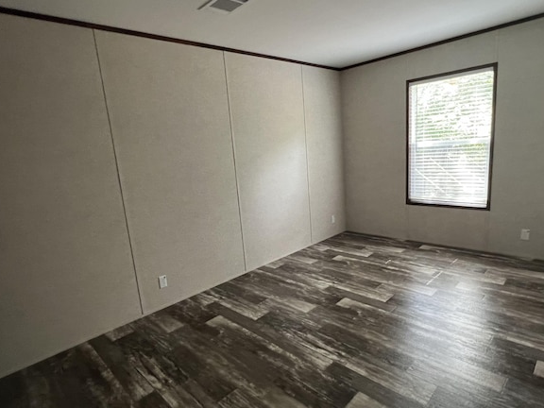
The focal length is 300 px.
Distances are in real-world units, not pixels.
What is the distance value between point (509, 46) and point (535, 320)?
2931 mm

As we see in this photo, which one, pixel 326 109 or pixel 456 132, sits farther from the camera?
pixel 326 109

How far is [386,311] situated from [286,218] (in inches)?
78.5

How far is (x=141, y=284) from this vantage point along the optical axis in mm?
2961

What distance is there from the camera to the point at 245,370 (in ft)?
7.00

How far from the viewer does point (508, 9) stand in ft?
9.80

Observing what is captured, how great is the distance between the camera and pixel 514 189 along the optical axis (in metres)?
3.60

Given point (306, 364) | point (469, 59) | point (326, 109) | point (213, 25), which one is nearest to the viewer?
point (306, 364)

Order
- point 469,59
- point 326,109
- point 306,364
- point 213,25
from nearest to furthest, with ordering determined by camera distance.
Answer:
point 306,364 < point 213,25 < point 469,59 < point 326,109

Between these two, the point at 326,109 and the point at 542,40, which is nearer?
the point at 542,40

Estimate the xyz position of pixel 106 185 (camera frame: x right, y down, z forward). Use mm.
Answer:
(-1471, -162, 2699)

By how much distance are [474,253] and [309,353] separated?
292cm

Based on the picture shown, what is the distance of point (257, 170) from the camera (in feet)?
12.8

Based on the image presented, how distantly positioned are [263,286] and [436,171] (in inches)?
114

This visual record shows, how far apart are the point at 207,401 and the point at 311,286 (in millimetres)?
1740

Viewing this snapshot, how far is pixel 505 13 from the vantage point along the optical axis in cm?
309

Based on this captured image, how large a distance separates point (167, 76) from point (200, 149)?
0.77 m

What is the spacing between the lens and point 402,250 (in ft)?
13.9

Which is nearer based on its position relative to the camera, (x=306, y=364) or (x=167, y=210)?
(x=306, y=364)

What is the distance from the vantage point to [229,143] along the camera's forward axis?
141 inches

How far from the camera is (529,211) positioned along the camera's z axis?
354cm

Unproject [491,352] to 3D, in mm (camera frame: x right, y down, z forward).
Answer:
(1551, 1051, 2110)

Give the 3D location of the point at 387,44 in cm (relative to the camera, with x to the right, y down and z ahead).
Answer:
(144, -198, 382)
